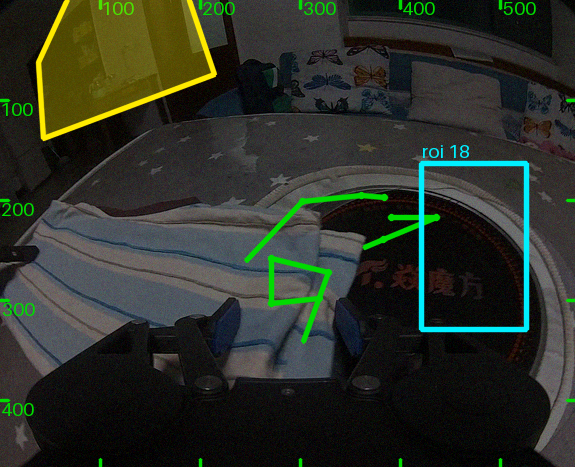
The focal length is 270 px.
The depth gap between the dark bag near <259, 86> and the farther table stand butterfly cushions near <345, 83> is 18.3 cm.
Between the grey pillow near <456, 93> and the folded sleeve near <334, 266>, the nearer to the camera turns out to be the folded sleeve.
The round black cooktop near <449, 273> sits 17.5 cm from the camera.
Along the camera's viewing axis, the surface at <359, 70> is 129.8 cm out.
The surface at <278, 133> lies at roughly 39.9 cm from the camera.
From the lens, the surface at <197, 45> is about 195.3 cm away.
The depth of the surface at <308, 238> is 18.5 cm.
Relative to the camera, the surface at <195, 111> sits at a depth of 239.6 cm.
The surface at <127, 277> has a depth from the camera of 17.6 cm.
